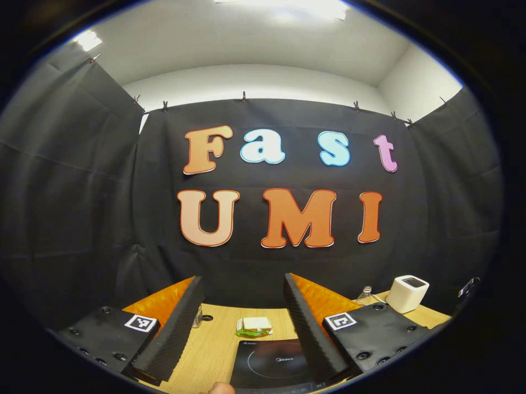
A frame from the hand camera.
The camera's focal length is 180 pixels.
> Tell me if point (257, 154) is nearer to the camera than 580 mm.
no
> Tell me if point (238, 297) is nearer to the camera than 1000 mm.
yes
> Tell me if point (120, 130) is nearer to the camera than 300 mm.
no
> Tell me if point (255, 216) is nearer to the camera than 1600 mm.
yes
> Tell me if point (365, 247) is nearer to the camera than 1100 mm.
yes
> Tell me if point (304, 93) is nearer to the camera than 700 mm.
no
